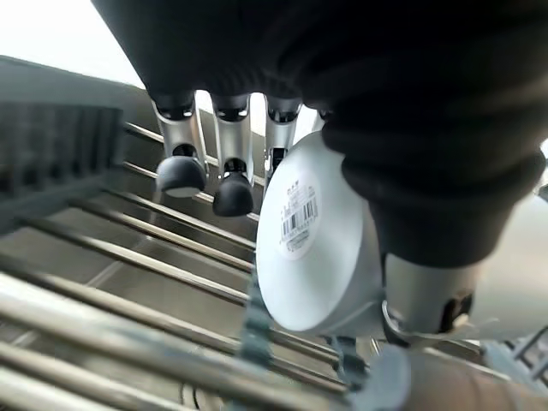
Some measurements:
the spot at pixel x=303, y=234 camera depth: 4.0 in
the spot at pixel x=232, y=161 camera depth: 6.1 in
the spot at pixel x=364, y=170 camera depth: 2.4 in
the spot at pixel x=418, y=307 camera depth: 2.8 in
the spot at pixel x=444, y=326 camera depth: 2.8 in
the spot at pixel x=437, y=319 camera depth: 2.8 in
